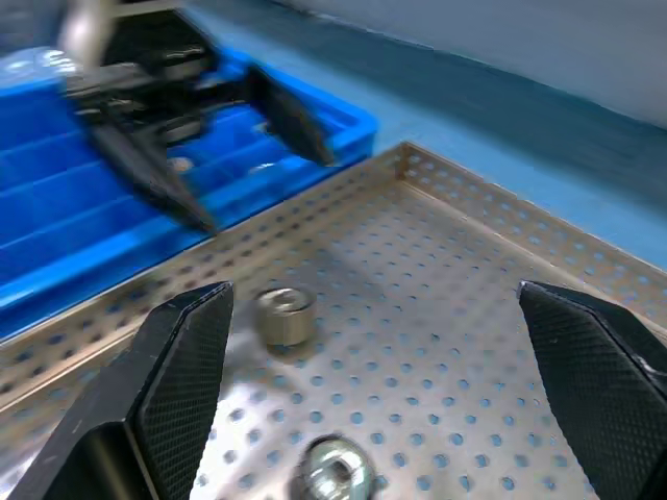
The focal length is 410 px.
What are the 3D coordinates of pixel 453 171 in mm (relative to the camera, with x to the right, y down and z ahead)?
(105, -66, 340)

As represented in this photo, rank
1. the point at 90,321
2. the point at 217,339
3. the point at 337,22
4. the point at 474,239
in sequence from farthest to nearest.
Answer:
the point at 337,22 → the point at 474,239 → the point at 90,321 → the point at 217,339

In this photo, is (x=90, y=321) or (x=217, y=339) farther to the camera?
(x=90, y=321)

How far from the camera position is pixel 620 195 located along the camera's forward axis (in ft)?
1.224

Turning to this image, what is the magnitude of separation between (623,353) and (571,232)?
0.268 m

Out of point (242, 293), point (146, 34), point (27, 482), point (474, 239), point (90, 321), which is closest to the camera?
point (27, 482)

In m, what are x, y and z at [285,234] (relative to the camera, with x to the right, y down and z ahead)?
(-0.031, -0.011, 0.299)

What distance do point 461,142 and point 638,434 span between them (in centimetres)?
40.0

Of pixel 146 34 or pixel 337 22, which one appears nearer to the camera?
pixel 146 34

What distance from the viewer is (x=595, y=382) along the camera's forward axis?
0.235ft

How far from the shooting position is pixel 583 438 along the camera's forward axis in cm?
7.5

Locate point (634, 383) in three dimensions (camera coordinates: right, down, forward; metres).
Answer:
(0.048, 0.021, 0.063)

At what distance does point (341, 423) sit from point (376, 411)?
0.066 ft

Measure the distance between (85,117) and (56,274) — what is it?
0.077 metres

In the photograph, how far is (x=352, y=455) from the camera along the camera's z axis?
173mm

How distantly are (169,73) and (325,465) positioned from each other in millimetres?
184

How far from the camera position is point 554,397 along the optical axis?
8.5cm

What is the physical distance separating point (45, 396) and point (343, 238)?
0.676ft

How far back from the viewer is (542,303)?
91mm

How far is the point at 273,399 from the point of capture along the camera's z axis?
215 mm

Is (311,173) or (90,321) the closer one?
(90,321)

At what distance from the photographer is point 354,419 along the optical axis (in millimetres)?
211

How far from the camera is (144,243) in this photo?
0.698ft
